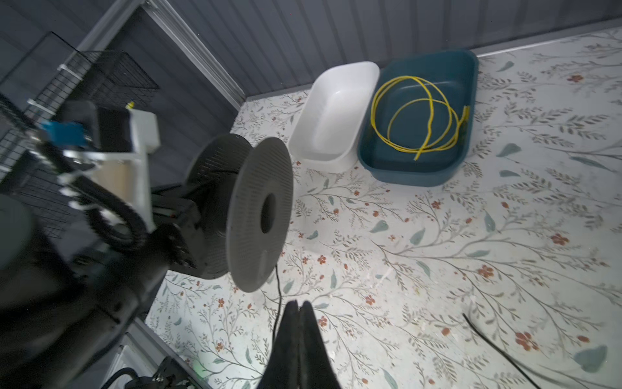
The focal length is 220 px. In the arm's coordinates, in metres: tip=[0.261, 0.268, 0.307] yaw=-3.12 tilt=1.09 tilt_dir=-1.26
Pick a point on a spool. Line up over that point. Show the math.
Spool: at (248, 202)
Going straight down, the gripper lands at: (394, 326)
Gap right in the image ≈ -0.099 m
Gap up in the image ≈ 0.111 m
Image right, in the arm's axes = (cos(yaw), sin(yaw)) = (cos(-3.12), sin(-3.12)) = (-1.000, -0.022)
Image up, in the arm's axes = (-sin(yaw), cos(yaw)) = (0.022, -1.000)
Move = gap right × image right + gap up × image up = -0.099 × (-1.000, -0.022) + 0.111 × (0.022, -1.000) = (0.101, -0.109) m
New position = tip + move = (0.261, 0.268) + (0.101, -0.109) = (0.362, 0.159) m
Length of the move = √(0.101² + (-0.109)²) = 0.149 m
Lined up before the move (within 0.02 m)? 0.149 ≥ 0.02, so no
